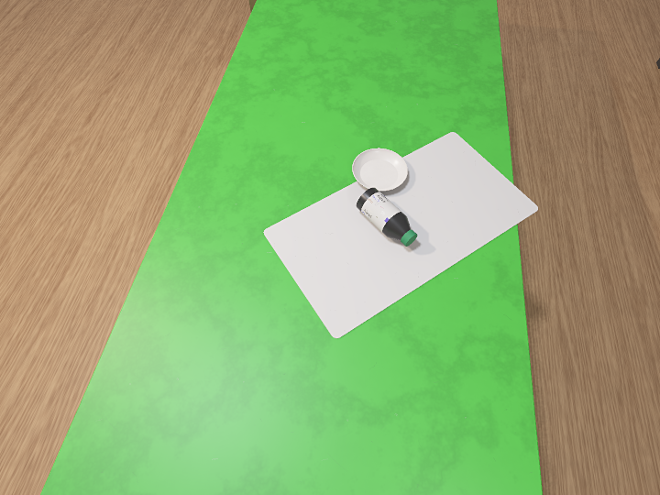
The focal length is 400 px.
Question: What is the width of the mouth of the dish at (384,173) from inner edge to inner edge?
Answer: About 11.0 centimeters.

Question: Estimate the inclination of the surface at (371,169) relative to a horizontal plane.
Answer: About 0 degrees.

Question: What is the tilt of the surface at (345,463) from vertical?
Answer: About 90 degrees.

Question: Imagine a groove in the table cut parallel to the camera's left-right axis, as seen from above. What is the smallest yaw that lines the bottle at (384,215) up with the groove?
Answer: About 51 degrees.

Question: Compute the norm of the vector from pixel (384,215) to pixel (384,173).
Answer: About 14.5 centimeters.

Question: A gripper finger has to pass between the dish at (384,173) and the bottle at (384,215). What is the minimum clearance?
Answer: About 0.9 centimeters.

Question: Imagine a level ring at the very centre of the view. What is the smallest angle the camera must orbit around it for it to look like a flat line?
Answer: About 60 degrees.

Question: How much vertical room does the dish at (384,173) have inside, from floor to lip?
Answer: About 1.5 centimeters.

